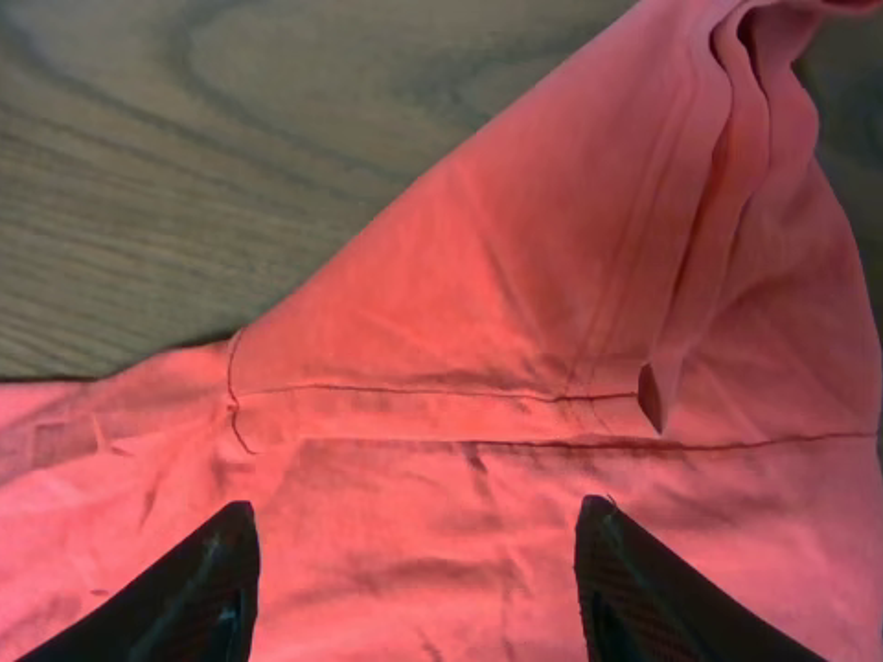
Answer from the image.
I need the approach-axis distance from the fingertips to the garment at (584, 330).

3.5 in.

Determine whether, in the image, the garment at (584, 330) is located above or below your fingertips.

Above.

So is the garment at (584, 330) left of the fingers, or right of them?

Right.

